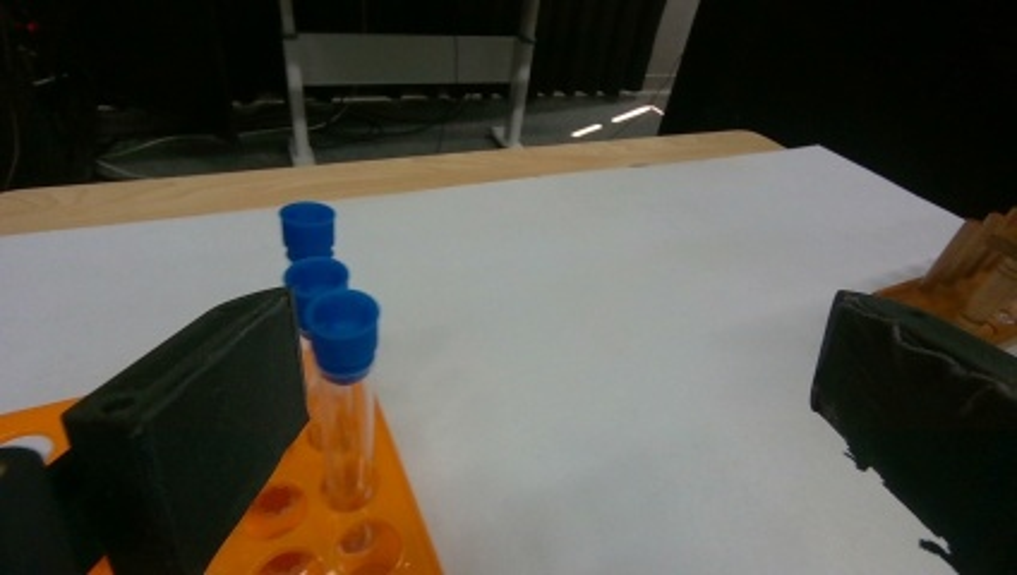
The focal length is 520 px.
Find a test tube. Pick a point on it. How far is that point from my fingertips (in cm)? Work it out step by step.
Where the fingertips would meet: at (552, 322), depth ≈ 11.4 cm
Test tube: at (344, 312), depth ≈ 12.3 cm
Ahead = object depth - fingertip depth = 12.3 - 11.4 = 0.9 cm
Right of the fingertips ≈ -4.8 cm
Down from the fingertips ≈ -0.2 cm
Total distance = sqrt(ahead^2 + right^2 + down^2) = sqrt(0.9^2 + (-4.8)^2 + (-0.2)^2) = 4.9 cm
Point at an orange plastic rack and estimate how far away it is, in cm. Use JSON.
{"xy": [293, 537], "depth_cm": 15.1}
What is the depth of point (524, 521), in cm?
21.4
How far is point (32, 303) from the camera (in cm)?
26.8
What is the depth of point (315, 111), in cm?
195.7
